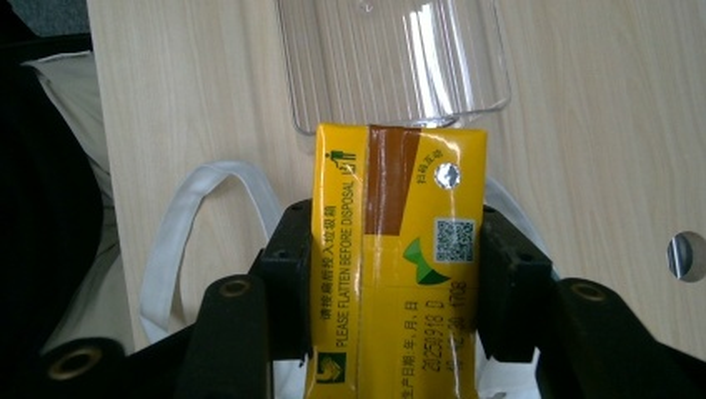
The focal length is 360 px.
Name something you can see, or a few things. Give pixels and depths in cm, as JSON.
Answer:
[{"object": "white bag strap", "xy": [178, 241], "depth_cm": 29.6}, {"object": "carton", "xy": [395, 256], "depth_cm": 7.0}, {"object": "tray", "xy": [392, 57], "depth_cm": 32.9}, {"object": "round metal cap", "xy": [686, 253], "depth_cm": 35.3}]

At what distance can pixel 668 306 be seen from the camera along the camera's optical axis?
0.347m

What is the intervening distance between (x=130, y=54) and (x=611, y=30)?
452 mm

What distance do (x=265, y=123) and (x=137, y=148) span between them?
10.8 centimetres

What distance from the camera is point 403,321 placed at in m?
0.070

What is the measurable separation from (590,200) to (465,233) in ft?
1.125

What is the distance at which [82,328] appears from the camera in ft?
1.188

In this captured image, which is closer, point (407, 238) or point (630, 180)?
point (407, 238)

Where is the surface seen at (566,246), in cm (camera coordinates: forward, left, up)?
(34.0, -20.2, -4.5)

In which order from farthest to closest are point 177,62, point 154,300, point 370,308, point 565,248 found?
point 565,248 > point 177,62 > point 154,300 > point 370,308

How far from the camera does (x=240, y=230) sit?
306 millimetres

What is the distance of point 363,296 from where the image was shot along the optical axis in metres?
0.070

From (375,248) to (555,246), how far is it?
32.8cm

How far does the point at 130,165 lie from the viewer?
0.981 feet

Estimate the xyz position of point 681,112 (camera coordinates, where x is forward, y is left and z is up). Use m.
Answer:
(0.359, -0.328, 0.087)

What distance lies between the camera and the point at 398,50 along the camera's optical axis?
0.330 meters

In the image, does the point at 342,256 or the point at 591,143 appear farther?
the point at 591,143

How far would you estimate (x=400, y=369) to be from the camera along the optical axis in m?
0.071
